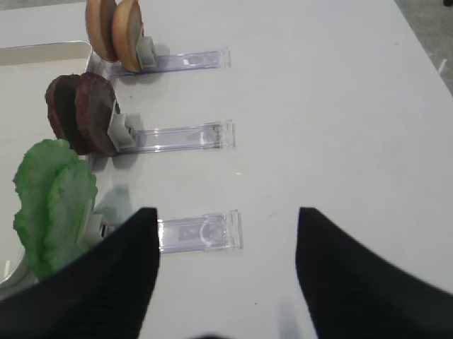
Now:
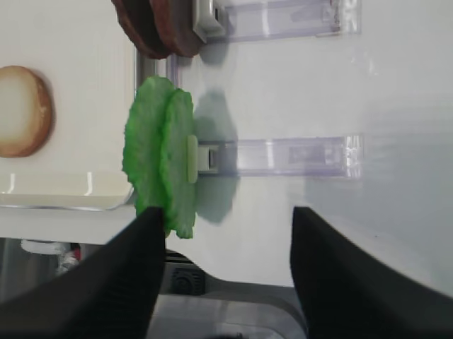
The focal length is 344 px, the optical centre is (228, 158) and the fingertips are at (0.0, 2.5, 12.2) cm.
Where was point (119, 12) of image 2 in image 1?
[49, 108]
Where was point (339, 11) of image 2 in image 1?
[219, 133]
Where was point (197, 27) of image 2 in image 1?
[111, 133]
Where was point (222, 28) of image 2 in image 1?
[133, 141]
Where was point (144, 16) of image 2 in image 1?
[69, 116]
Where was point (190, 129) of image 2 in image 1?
[88, 195]
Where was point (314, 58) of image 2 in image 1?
[202, 162]
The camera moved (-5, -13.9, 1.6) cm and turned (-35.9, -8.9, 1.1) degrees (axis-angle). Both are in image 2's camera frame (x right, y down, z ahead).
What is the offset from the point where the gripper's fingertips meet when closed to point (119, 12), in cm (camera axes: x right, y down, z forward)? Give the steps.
Same point in image 1: (49, 108)
Lens distortion: small
With the camera's turn undone = (49, 108) rotated by (35.9, 8.9, -1.1) degrees = (61, -154)
Shift in y = -154 − 12 = -166 px
Pixels from centre = -154 − 158 = -312 px
Depth = (focal length × move down − pixels from centre × move ahead) / shift = (344 × (-13.9) − (-312) × 1.6) / (-166) = (-4781.6 − (-499.2)) / (-166) = -4282.4 / (-166) = 25.8 cm
Right of the camera = (x − centre x) × depth / focal length = (119 − 228) × 25.8 / 344 = -8.2 cm
Down from the camera = (y − centre y) × depth / focal length = (12 − 158) × 25.8 / 344 = -11.0 cm
From the fingertips = (right, down, depth) − fingertips = (-8.2, -11.0, 25.8) − (0.0, 2.5, 12.2) = (-8.2, -13.5, 13.6) cm
Between the fingers? no
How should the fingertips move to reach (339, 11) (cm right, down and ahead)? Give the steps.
Same point in image 1: (219, 133)
Lens distortion: small
With the camera's turn undone = (219, 133) rotated by (35.9, 8.9, -1.1) degrees = (277, -134)
Shift in y = -134 − 11 = -145 px
Pixels from centre = -134 − 158 = -292 px
Depth = (focal length × move down − pixels from centre × move ahead) / shift = (344 × (-13.9) − (-292) × 1.6) / (-145) = (-4781.6 − (-467.2)) / (-145) = -4314.4 / (-145) = 29.8 cm
Right of the camera ≈ 9.4 cm
Down from the camera ≈ -12.6 cm
From the fingertips = (right, down, depth) − fingertips = (9.4, -12.6, 29.8) − (0.0, 2.5, 12.2) = (9.4, -15.1, 17.6) cm
Between the fingers? no
